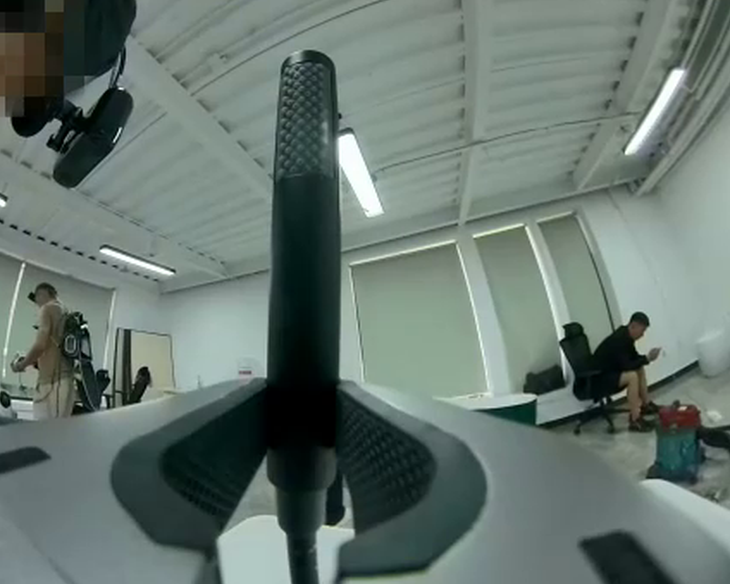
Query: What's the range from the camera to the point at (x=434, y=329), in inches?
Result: That's 146.9 inches.
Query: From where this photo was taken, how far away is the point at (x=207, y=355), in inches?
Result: 162.8 inches.
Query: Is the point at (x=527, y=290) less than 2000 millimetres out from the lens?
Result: No.
